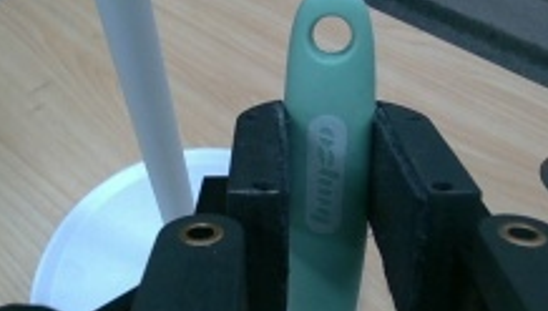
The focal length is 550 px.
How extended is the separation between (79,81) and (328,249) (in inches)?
16.60

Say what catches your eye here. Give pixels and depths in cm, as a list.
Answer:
- pole (121, 1): 18.2 cm
- spatula handle (328, 124): 9.9 cm

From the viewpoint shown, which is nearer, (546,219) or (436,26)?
(546,219)

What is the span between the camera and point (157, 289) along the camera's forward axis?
0.202 feet

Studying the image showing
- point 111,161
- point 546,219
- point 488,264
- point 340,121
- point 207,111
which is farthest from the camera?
point 207,111

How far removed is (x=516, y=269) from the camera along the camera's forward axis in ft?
0.209

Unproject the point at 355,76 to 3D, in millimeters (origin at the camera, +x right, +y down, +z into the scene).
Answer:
(14, -14, 96)

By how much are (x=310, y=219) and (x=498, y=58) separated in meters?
1.461

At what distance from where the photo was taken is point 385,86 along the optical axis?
1.564 feet

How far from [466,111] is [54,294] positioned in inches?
13.46

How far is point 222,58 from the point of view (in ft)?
1.639

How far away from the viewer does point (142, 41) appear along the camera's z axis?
19.8 cm

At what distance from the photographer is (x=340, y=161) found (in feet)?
0.338

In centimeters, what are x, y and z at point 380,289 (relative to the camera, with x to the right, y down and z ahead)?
(6.9, 8.6, 36.1)

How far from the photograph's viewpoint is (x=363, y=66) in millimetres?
96

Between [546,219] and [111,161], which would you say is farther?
[111,161]

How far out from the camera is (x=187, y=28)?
0.527 metres

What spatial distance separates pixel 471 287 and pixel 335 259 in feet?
0.142
